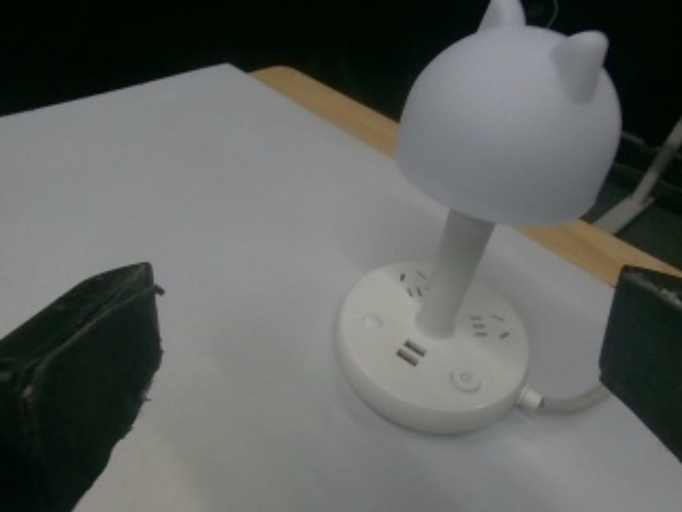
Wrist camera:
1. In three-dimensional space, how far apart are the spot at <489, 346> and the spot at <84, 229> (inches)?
About 12.3 in, straight-line.
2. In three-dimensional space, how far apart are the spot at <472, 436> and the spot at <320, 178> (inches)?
About 10.5 in, straight-line.
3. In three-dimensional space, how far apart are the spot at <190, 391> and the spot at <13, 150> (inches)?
About 12.9 in, straight-line.
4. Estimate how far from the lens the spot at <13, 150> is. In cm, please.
It's 43.0 cm away.
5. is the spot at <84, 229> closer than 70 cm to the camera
Yes.
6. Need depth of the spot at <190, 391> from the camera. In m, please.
Depth: 0.269 m.
